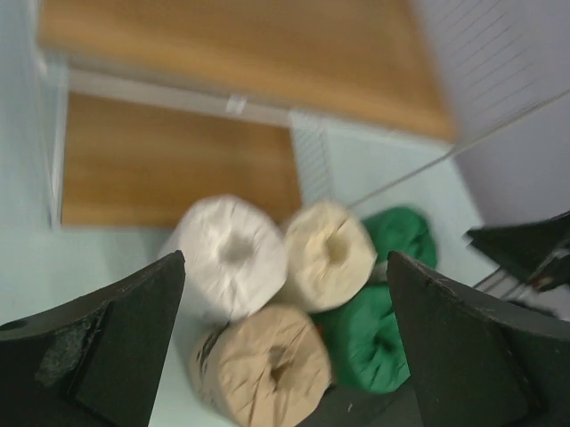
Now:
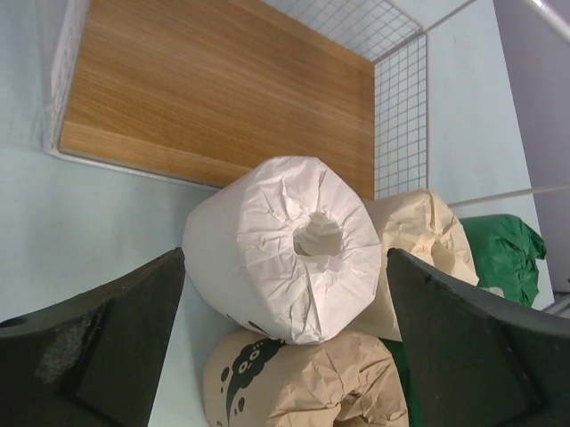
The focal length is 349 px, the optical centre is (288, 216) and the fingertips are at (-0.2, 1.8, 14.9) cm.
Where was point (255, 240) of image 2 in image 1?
[191, 257]
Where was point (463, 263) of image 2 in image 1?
[358, 247]
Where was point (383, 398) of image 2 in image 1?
[301, 347]
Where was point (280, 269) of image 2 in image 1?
[211, 271]
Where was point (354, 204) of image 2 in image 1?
[259, 222]
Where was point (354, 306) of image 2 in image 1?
[269, 288]
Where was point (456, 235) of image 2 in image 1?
[351, 228]
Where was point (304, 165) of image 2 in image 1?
[219, 204]
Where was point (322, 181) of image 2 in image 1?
[233, 212]
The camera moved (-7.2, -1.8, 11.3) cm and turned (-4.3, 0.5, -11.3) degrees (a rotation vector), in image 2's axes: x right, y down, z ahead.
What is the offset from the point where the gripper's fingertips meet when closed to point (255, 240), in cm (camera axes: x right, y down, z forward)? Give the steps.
In image 1: (191, 257)
Lens distortion: small
With the camera's turn undone = (191, 257) rotated by (4.3, -0.5, 11.3) degrees = (185, 211)
Shift in x = 185 - 255 = -70 px
Pixels from centre = 185 - 288 = -103 px
Depth = (focal length · move right - pixels from centre · move ahead) / shift = (349 · (-7.2) - (-103) · 11.3) / (-70) = (-2512.8 - (-1163.9)) / (-70) = -1348.9 / (-70) = 19.3 cm
Right of the camera = (x - centre x) · depth / focal length = (255 - 288) · 19.3 / 349 = -1.8 cm
Down from the camera = (y - centre y) · depth / focal length = (240 - 216) · 19.3 / 349 = 1.3 cm
Offset = (right, down, depth) - fingertips = (-1.8, 1.3, 19.3) - (-0.2, 1.8, 14.9) = (-1.6, -0.5, 4.4) cm
If I closed now, would that point be between the fingertips? no
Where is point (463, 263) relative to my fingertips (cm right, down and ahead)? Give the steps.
In image 1: (358, 247)
Lens distortion: small
With the camera's turn undone = (358, 247) rotated by (4.3, -0.5, 11.3) degrees = (350, 234)
Shift in x = 350 - 463 = -113 px
Pixels from centre = 350 - 288 = 62 px
Depth = (focal length · move right - pixels from centre · move ahead) / shift = (349 · (-7.2) - 62 · 11.3) / (-113) = (-2512.8 - 700.6) / (-113) = -3213.4 / (-113) = 28.4 cm
Right of the camera ≈ 14.4 cm
Down from the camera ≈ 3.9 cm
Offset = (right, down, depth) - fingertips = (14.4, 3.9, 28.4) - (-0.2, 1.8, 14.9) = (14.6, 2.1, 13.5) cm
If I closed now, would that point be between the fingertips? no
